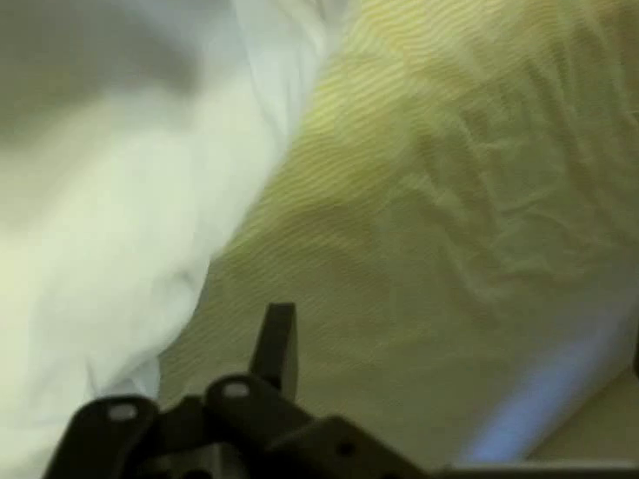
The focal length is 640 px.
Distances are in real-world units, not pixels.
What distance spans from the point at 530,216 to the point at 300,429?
0.792m

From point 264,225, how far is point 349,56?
16.8cm

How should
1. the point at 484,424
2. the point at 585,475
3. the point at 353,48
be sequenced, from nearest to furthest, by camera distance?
1. the point at 585,475
2. the point at 353,48
3. the point at 484,424

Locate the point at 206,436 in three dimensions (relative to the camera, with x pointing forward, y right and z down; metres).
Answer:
(0.113, -0.020, 0.035)

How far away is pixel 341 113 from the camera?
0.567 metres

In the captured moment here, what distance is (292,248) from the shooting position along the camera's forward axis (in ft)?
2.036

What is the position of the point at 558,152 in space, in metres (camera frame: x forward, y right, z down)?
(0.798, 0.305, -0.111)

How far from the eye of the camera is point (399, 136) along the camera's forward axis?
0.622 m

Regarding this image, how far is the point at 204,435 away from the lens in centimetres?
11.3

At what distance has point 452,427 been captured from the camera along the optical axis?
0.981 metres

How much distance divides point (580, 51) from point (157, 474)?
74.2 cm

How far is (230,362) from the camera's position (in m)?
0.647

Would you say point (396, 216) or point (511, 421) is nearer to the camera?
point (396, 216)

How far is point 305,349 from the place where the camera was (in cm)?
69.6

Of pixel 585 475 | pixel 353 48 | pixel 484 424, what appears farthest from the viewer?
pixel 484 424

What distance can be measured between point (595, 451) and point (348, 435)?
124.0 centimetres

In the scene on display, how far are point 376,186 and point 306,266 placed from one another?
0.352ft

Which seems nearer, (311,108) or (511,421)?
(311,108)

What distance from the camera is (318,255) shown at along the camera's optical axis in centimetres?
64.3

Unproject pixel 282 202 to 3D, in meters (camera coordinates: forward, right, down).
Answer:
(0.587, -0.033, -0.034)

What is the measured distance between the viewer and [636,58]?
79.8cm

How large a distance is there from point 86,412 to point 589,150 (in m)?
0.843

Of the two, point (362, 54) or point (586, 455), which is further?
point (586, 455)
